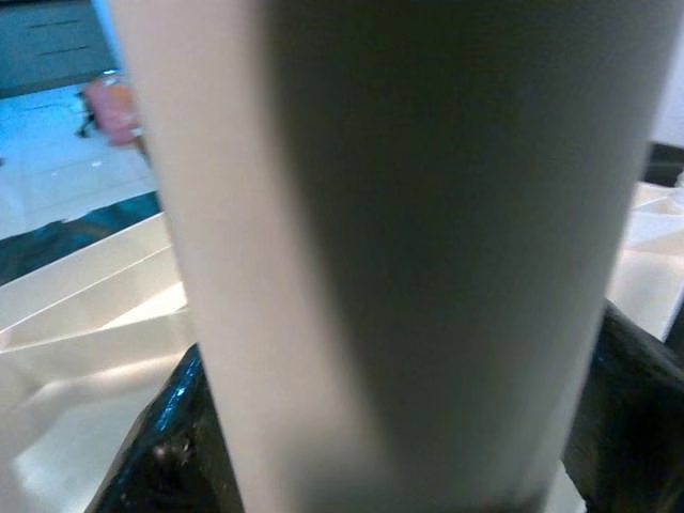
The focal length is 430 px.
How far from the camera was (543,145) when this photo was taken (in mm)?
45

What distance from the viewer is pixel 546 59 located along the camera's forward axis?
0.04 metres

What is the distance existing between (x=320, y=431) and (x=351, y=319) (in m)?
0.02

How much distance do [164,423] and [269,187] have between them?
0.123ft

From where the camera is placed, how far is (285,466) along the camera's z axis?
0.06 metres

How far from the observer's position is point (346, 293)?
50mm

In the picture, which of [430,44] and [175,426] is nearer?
[430,44]

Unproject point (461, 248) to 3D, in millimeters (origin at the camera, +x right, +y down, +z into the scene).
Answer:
(13, 0, 48)

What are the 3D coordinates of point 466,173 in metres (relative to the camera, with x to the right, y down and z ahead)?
(0.013, -0.008, 0.044)

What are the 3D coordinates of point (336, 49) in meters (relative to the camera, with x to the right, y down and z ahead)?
(-0.001, -0.019, 0.040)

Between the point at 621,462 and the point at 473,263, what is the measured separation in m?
0.04

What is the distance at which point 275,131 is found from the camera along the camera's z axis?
0.146ft

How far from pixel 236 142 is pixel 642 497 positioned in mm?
70

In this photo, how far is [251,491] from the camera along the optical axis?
2.59 inches

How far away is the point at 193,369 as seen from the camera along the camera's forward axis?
6.7cm

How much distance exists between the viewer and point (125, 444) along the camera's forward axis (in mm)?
60

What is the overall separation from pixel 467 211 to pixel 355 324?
0.060 feet

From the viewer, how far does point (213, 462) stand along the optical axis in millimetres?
62
